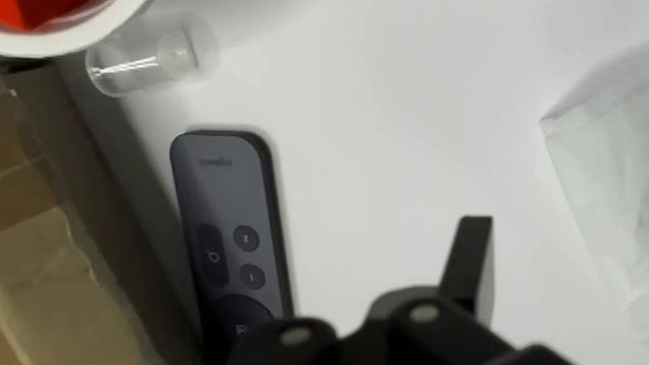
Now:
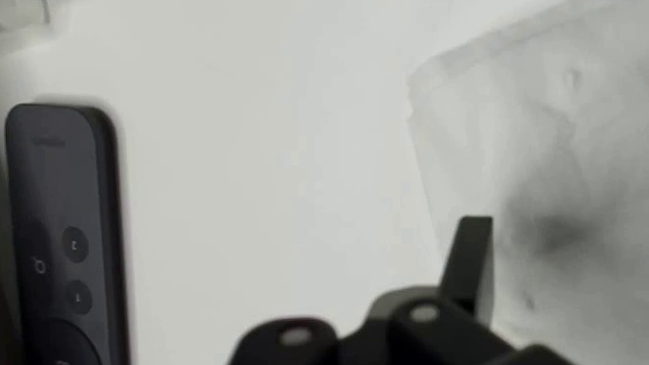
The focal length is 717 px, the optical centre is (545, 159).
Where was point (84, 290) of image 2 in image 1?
[257, 271]
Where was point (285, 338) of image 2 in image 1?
on the gripper
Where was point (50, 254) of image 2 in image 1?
[222, 247]
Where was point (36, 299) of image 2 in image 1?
[212, 283]
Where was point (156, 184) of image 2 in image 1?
[312, 187]
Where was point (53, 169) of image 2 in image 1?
[221, 183]
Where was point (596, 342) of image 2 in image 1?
out of view
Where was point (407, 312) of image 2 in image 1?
on the gripper
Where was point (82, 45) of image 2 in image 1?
[233, 83]
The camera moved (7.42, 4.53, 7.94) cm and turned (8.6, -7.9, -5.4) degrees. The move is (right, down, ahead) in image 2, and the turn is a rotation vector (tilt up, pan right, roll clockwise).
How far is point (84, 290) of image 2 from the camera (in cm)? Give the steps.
Match in image 1: (257, 271)
Lens distortion: small
Corrected for the turn = (257, 271) rotated by (-8.6, 7.9, 5.4) degrees = (345, 354)
Parallax in x = 345 − 84 = 261 px
Pixels from centre = 345 − 545 = -200 px
Depth = (focal length × move right − pixels from centre × move ahead) / parallax = (717 × 7.42 − (-200) × 7.94) / 261 = (5320.14 − (-1588)) / 261 = 6908.14 / 261 = 26.5 cm
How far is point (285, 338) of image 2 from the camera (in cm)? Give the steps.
Match in image 1: it moves with the camera, so can't triangulate
Depth ≈ 10.5 cm
